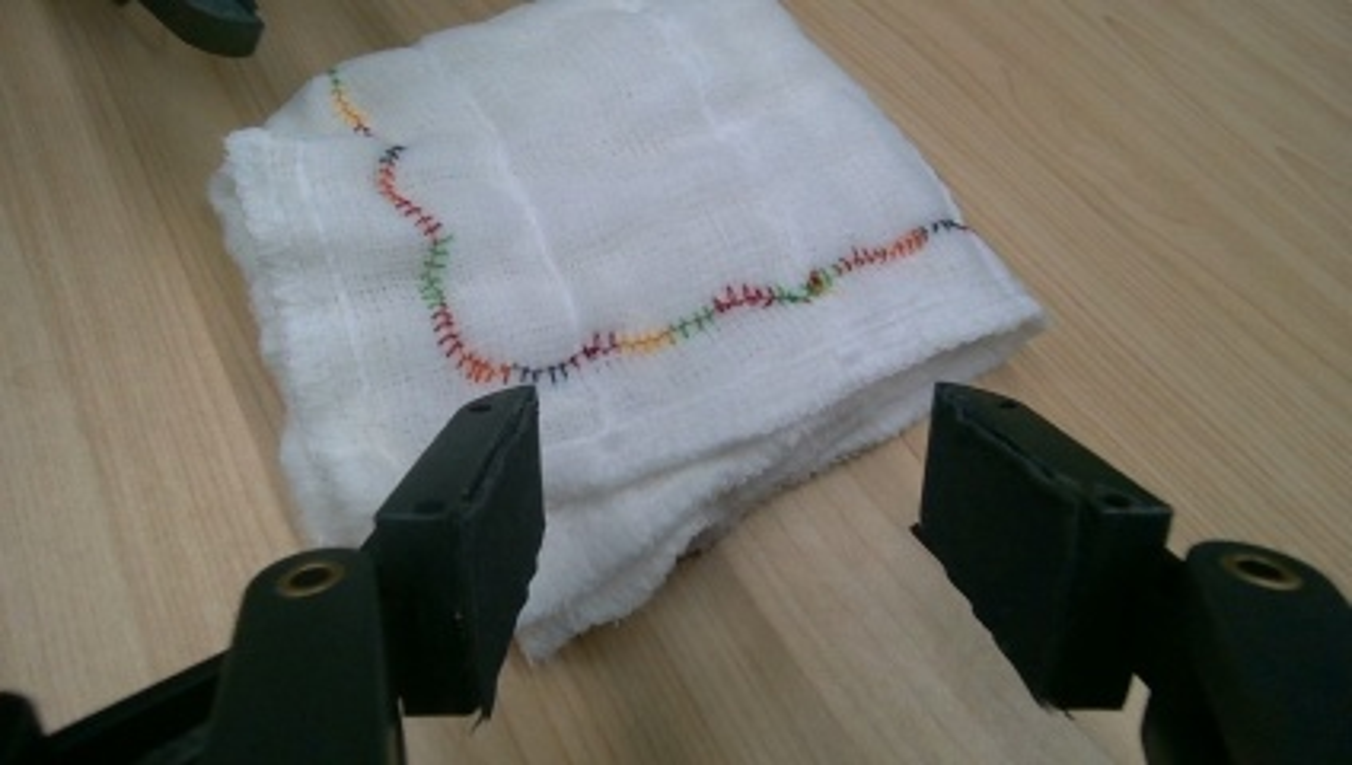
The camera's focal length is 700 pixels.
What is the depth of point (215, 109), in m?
0.180
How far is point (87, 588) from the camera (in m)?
0.122
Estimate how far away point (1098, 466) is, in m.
0.073
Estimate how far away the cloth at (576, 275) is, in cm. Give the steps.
Real size: about 15.0 cm
Opposite edges: (288, 467), (859, 87)
Size in the image = sqrt((859 - 288)^2 + (467 - 87)^2) = 686 px
Distance from the camera = focal length * real size / size in the image = 700 * 15.0 / 686 = 15.3 cm
